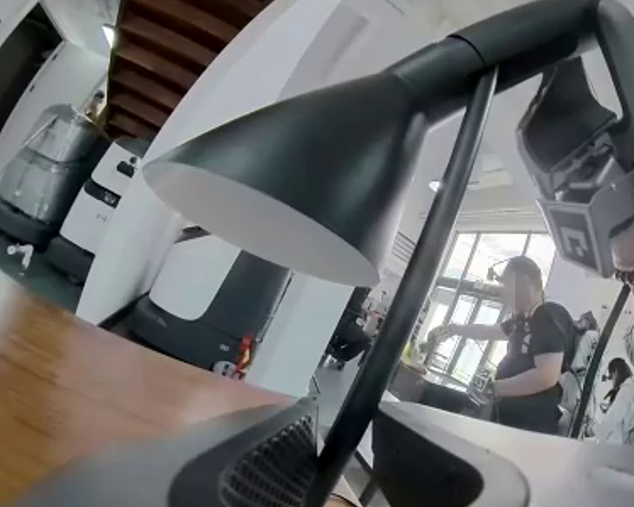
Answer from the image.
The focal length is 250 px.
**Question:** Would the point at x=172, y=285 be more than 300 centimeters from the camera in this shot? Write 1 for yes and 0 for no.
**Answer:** 0

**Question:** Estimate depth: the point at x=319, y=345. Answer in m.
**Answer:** Roughly 1.063 meters.

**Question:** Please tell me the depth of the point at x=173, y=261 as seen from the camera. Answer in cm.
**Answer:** Roughly 132.4 centimeters.

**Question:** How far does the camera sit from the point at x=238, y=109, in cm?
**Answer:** Roughly 175.0 centimeters.

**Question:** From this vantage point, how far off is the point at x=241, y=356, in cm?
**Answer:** Roughly 133.9 centimeters.

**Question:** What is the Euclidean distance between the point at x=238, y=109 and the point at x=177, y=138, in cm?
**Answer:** Roughly 87.3 centimeters.

